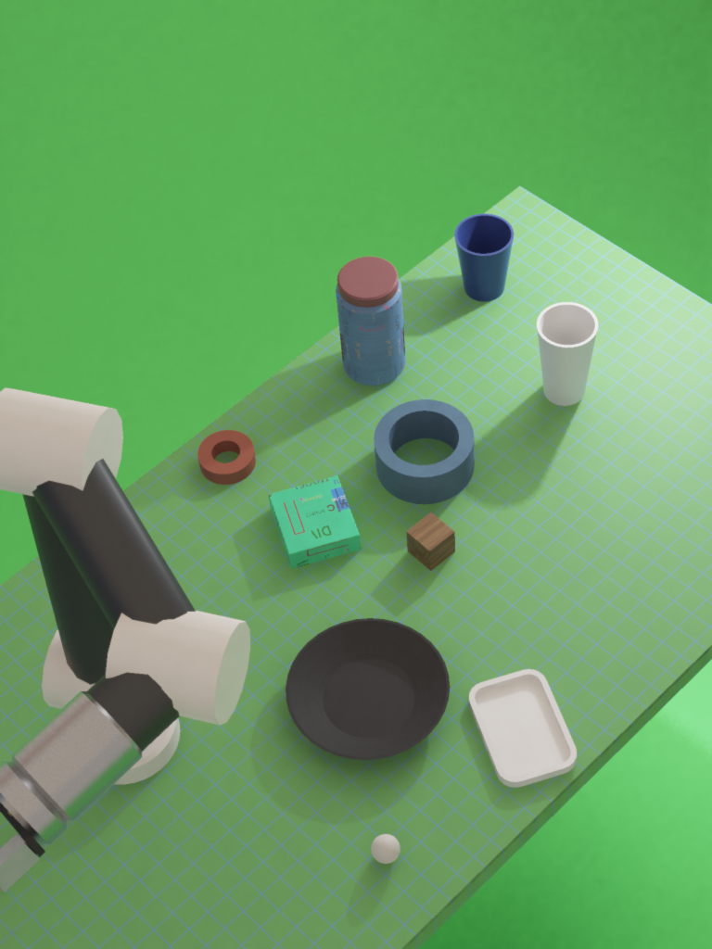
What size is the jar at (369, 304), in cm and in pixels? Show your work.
Actual span ≈ 15.3 cm
Edges: (365, 256), (377, 385)
Span in the image = √((377 − 365)² + (385 − 256)²) = 130 px
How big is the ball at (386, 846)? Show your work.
Actual span ≈ 2.6 cm
Edges: (381, 862), (390, 835)
Span in the image = √((390 − 381)² + (862 − 835)²) = 28 px
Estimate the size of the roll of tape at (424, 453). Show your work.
Actual span ≈ 11.8 cm
Edges: (424, 399), (424, 503)
Span in the image = 503 − 399 = 104 px
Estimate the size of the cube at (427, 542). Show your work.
Actual span ≈ 4.9 cm
Edges: (412, 555), (448, 527)
Span in the image = √((448 − 412)² + (555 − 527)²) = 46 px
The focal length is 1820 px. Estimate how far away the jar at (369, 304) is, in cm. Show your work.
Depth = focal length × actual span ÷ span in the image = 1820 × 15.3 ÷ 130 = 214.2 cm
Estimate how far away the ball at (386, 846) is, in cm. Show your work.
Depth = focal length × actual span ÷ span in the image = 1820 × 2.6 ÷ 28 = 169.0 cm
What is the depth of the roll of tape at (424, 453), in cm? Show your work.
Depth = focal length × actual span ÷ span in the image = 1820 × 11.8 ÷ 104 = 206.5 cm
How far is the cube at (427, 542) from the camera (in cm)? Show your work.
Depth = focal length × actual span ÷ span in the image = 1820 × 4.9 ÷ 46 = 193.9 cm
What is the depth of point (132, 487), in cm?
200.6
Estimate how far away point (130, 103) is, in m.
3.394
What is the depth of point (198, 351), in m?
2.999
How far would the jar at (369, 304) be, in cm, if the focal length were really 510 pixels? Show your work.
Depth = focal length × actual span ÷ span in the image = 510 × 15.3 ÷ 130 = 60.0 cm
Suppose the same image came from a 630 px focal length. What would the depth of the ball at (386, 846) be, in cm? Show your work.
Depth = focal length × actual span ÷ span in the image = 630 × 2.6 ÷ 28 = 58.5 cm
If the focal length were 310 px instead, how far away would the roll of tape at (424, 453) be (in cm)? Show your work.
Depth = focal length × actual span ÷ span in the image = 310 × 11.8 ÷ 104 = 35.2 cm
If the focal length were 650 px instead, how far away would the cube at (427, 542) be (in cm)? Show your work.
Depth = focal length × actual span ÷ span in the image = 650 × 4.9 ÷ 46 = 69.2 cm
